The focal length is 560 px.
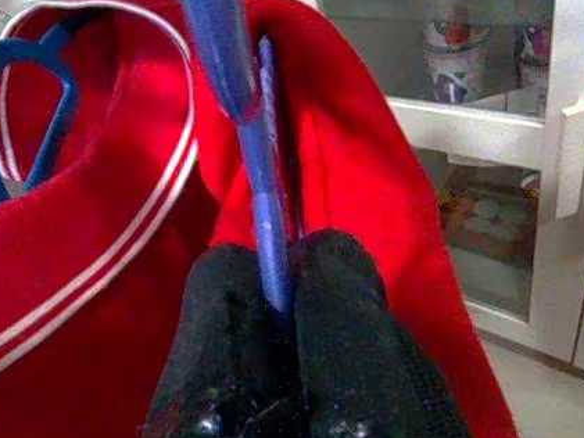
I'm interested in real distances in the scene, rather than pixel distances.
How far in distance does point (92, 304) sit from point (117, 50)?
0.337 ft

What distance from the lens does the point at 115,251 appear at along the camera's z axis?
169 millimetres

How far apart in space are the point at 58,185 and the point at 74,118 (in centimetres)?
4.9

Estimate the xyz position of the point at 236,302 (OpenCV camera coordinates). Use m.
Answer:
(-0.007, 0.011, 0.073)

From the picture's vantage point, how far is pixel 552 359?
0.866 m

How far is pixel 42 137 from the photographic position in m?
0.207

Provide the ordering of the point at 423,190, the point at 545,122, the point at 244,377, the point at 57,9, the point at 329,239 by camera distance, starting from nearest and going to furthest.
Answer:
the point at 244,377 → the point at 329,239 → the point at 423,190 → the point at 57,9 → the point at 545,122

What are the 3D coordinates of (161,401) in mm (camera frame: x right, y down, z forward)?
(-15, 21, 64)

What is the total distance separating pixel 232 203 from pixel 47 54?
9.3cm

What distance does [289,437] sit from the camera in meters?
0.063

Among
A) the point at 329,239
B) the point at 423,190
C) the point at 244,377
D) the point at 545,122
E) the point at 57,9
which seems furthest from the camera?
the point at 545,122

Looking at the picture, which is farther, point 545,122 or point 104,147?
point 545,122

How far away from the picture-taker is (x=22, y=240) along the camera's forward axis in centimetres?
14.7

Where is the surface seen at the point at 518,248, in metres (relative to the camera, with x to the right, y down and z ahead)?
(0.298, 0.040, 0.774)

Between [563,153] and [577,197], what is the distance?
5.9 cm

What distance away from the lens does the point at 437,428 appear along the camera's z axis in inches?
2.41

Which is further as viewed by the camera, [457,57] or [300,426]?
[457,57]

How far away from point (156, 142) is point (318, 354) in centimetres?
14.3

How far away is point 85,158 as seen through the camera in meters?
0.171

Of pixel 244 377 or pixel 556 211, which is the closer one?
pixel 244 377

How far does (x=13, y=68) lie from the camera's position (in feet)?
0.649

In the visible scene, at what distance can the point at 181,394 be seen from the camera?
6.2 centimetres
